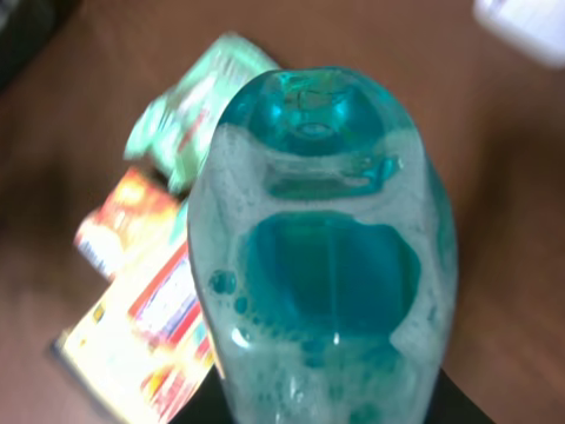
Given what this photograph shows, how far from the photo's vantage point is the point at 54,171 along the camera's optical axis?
35.7cm

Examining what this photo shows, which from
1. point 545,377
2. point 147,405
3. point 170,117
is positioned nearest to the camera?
point 545,377

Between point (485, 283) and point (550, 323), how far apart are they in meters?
0.048

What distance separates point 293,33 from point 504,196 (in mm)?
213

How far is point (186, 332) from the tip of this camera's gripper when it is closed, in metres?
0.200

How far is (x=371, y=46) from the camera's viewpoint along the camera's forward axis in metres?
0.303

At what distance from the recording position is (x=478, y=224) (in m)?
0.264

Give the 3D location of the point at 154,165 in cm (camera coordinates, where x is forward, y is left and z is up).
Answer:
(33.2, 10.7, 3.9)

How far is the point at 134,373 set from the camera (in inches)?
10.90

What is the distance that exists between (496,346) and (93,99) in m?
0.389

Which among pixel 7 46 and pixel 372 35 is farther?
pixel 7 46

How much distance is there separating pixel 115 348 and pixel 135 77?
230 mm

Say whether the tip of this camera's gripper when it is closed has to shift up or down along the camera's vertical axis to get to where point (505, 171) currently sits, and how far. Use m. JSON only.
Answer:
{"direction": "up", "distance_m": 0.064}

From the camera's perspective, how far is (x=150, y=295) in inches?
10.88

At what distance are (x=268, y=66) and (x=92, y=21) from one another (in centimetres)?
19.1

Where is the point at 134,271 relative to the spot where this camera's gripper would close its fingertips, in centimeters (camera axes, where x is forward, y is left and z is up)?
(18.9, 11.3, -0.9)

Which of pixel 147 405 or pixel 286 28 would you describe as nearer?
pixel 147 405

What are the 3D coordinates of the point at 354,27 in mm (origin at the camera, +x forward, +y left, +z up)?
(309, -60, 152)

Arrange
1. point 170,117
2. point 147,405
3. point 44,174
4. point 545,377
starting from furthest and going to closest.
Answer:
point 44,174 → point 170,117 → point 147,405 → point 545,377

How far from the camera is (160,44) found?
0.352 metres

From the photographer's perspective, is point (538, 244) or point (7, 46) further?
point (7, 46)

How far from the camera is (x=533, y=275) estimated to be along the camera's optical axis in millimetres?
251

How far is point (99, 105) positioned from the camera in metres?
0.357

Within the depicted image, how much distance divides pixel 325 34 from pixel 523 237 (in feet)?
0.723

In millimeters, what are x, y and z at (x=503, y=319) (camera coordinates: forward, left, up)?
(252, -152, -74)

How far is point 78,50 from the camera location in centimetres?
37.3

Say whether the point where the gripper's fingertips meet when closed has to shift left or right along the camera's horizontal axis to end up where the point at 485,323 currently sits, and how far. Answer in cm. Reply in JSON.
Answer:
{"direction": "right", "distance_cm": 13.4}
